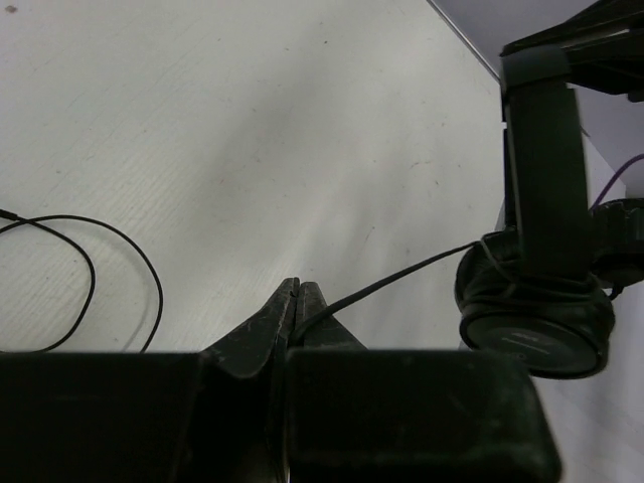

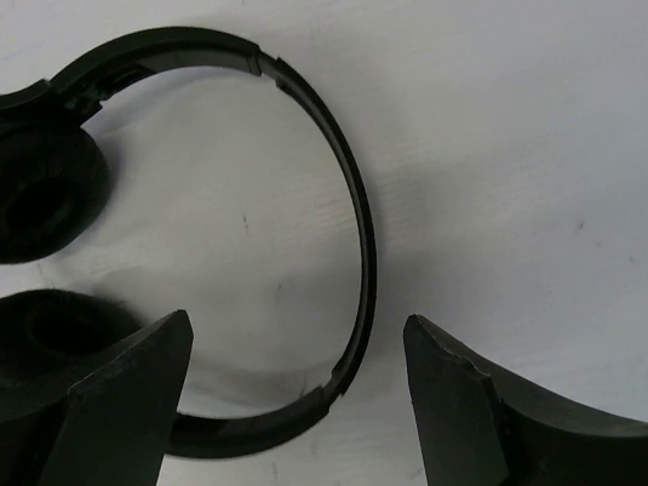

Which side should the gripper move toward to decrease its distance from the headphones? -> left
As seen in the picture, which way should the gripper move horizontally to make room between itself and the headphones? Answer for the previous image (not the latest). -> left
